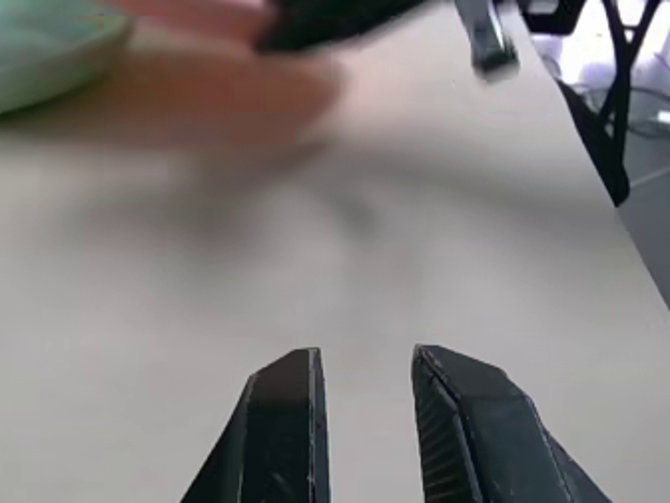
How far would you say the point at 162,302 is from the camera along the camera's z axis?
0.23 meters

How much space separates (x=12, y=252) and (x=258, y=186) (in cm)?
9.1

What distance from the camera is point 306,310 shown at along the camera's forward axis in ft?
0.75

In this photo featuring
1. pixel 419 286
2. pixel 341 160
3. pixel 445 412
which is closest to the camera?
pixel 445 412

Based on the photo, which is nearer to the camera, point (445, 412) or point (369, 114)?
point (445, 412)

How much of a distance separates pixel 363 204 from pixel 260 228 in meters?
0.04

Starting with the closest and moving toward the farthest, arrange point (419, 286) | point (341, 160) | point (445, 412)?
1. point (445, 412)
2. point (419, 286)
3. point (341, 160)

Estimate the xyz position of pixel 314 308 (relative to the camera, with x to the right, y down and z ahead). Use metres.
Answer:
(-0.006, 0.017, 0.229)

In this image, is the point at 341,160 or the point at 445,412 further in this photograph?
the point at 341,160

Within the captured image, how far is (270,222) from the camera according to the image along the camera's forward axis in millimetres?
269

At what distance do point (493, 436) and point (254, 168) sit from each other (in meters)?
0.24

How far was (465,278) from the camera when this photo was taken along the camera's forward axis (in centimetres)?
25.0

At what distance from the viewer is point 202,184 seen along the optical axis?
0.29 metres

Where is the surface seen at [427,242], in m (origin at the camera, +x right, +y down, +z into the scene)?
(0.031, -0.003, 0.267)

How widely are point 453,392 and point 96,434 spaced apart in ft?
0.39

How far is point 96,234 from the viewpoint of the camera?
10.02 inches

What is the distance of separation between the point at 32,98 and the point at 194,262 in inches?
5.39

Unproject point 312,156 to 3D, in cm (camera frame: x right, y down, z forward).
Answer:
(-0.9, -3.7, 31.6)

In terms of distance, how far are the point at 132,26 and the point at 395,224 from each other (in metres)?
0.18

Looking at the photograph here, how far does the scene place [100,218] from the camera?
0.26 m

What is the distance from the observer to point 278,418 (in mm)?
77

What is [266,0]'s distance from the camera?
0.30 m

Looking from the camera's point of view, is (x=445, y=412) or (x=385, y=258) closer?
(x=445, y=412)
